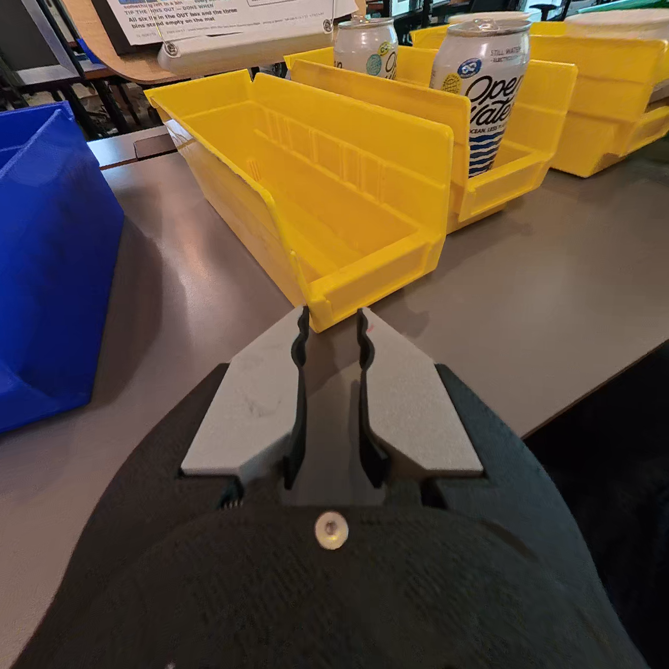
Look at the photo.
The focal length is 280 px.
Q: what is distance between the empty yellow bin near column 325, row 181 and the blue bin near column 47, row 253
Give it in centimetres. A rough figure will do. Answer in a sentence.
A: Measured in 3D, the distance from the empty yellow bin near column 325, row 181 to the blue bin near column 47, row 253 is 20 centimetres.
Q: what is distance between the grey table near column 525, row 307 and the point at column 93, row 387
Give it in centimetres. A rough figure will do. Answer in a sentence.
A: Measured in 3D, the distance from the grey table near column 525, row 307 to the point at column 93, row 387 is 30 centimetres.
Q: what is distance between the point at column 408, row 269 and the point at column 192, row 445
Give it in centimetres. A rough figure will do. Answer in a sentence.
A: Measured in 3D, the distance from the point at column 408, row 269 to the point at column 192, row 445 is 15 centimetres.
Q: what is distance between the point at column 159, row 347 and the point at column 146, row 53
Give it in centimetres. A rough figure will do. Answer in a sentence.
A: Measured in 3D, the distance from the point at column 159, row 347 to the point at column 146, row 53 is 34 centimetres.
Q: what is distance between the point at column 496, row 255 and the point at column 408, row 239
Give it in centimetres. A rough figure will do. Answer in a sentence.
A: Measured in 3D, the distance from the point at column 496, row 255 to the point at column 408, row 239 is 11 centimetres.
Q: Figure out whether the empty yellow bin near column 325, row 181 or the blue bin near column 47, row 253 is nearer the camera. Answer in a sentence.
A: Between the blue bin near column 47, row 253 and the empty yellow bin near column 325, row 181, the one more in the foreground is the blue bin.
